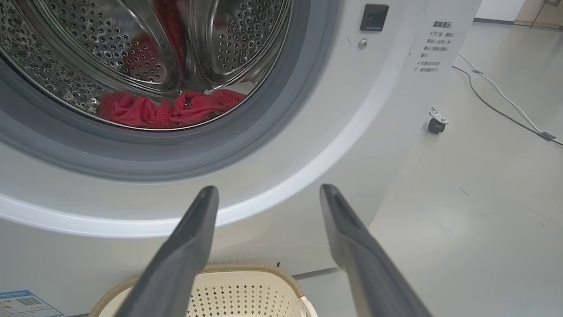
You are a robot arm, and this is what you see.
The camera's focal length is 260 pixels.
**Under 40 centimetres from the camera, the surface at 154,188?**
yes

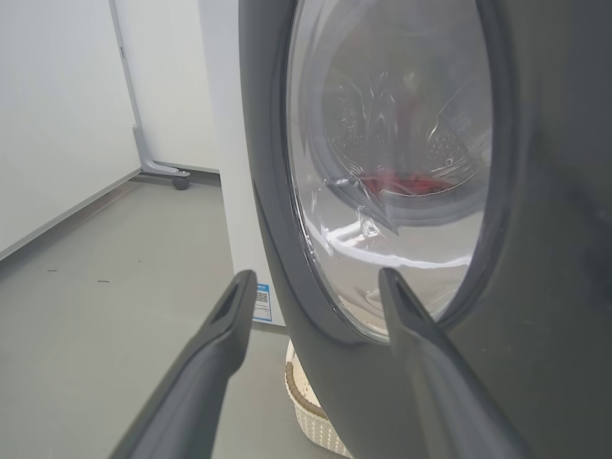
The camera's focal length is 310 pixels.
**Under 100 centimetres from the camera, the surface at 146,359?**
yes

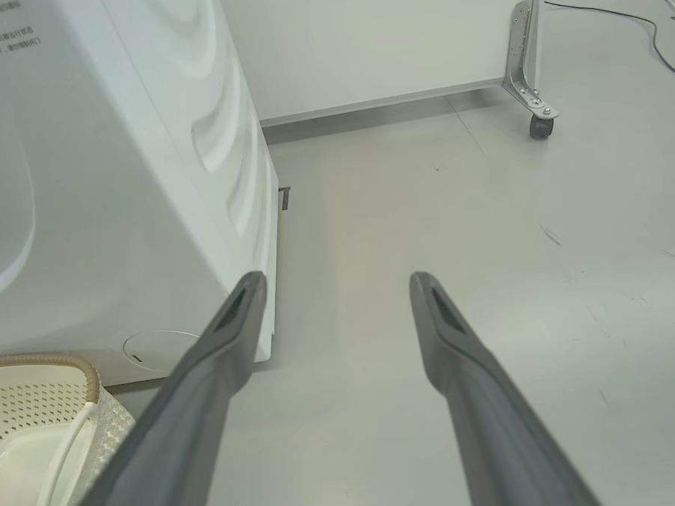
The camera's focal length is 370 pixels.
**Under 50 centimetres from the camera, the washing machine at 143,168?**
yes

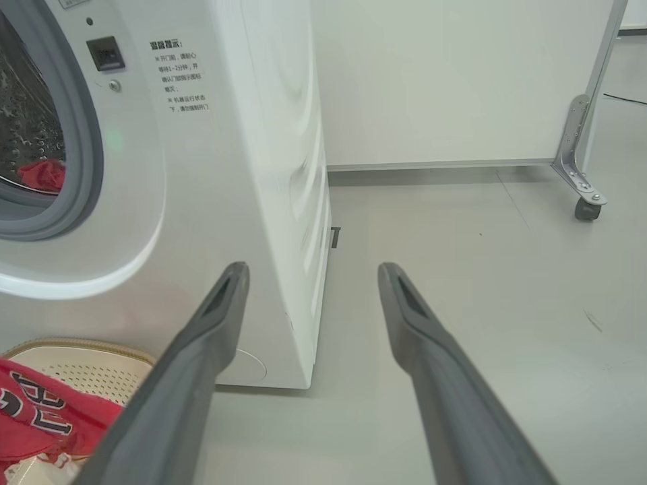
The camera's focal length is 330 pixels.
**Under 9.8 centimetres from the camera, the surface at 206,84?**
no

